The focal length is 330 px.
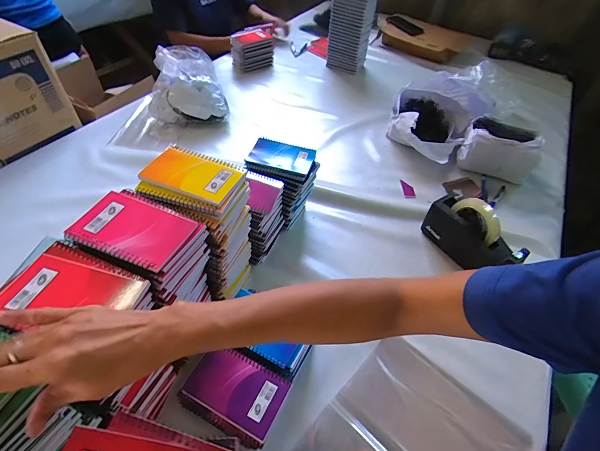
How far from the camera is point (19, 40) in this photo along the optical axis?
772mm

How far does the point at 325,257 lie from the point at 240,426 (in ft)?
1.198

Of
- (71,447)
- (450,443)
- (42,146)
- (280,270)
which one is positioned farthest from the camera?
(42,146)

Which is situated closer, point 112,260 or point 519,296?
point 519,296

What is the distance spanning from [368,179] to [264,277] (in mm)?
419

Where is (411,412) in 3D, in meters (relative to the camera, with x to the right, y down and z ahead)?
(0.178, 0.298, 0.530)

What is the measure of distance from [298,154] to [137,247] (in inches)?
15.58

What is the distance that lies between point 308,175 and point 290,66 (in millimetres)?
913

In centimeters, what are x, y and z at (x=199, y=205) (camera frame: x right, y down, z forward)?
(-13.5, -2.7, 44.8)

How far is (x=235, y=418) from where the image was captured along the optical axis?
1.451ft

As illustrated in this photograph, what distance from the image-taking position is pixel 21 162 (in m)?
0.874

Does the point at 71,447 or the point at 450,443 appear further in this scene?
the point at 450,443

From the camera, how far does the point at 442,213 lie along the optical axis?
2.350ft

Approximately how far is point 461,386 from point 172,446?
1.563 ft

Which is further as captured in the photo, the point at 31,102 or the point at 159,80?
the point at 159,80

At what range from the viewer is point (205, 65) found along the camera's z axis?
3.507 ft

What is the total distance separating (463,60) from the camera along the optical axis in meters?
1.537

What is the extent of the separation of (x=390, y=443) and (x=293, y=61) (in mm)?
1391

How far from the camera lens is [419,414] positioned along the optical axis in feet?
1.736

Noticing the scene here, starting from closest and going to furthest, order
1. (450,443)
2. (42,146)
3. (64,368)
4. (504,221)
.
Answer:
(64,368) < (450,443) < (504,221) < (42,146)

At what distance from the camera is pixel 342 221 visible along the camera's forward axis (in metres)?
0.809

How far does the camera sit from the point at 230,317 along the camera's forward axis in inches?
11.64

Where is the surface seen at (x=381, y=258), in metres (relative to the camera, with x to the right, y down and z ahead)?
(0.178, 0.073, 0.730)
